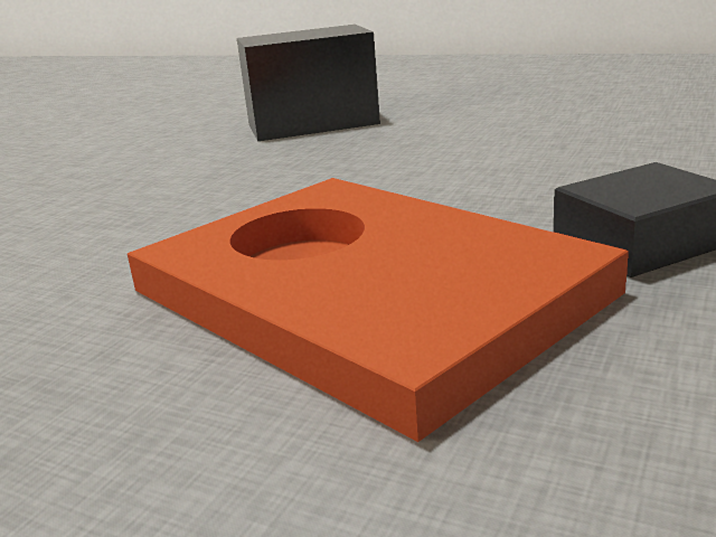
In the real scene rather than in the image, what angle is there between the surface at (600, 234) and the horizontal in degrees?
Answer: roughly 90 deg
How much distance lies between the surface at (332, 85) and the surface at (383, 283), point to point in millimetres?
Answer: roughly 274 millimetres
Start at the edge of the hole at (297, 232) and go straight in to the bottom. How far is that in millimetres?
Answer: roughly 14 millimetres
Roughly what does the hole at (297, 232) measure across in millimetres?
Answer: roughly 53 millimetres
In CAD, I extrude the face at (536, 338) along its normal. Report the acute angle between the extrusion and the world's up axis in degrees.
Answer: roughly 90 deg
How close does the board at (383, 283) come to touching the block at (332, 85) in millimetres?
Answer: roughly 150 millimetres
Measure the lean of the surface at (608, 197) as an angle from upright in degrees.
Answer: roughly 90 deg
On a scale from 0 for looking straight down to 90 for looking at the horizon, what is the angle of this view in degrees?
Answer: roughly 66 deg
